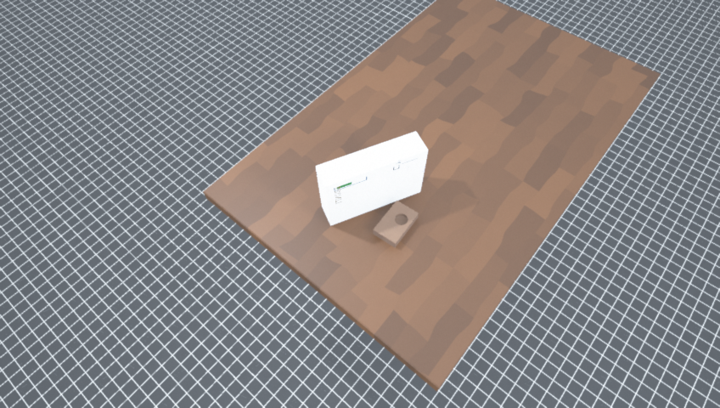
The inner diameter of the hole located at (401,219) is 2.4 cm.
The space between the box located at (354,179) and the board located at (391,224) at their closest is 0.7 cm.
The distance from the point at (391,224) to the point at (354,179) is 12.6 cm.
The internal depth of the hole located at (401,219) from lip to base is 0.7 cm.
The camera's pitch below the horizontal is 58 degrees.
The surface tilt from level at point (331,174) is 0 degrees.
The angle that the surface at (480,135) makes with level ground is 0 degrees.
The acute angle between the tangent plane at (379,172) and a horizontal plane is 90 degrees.
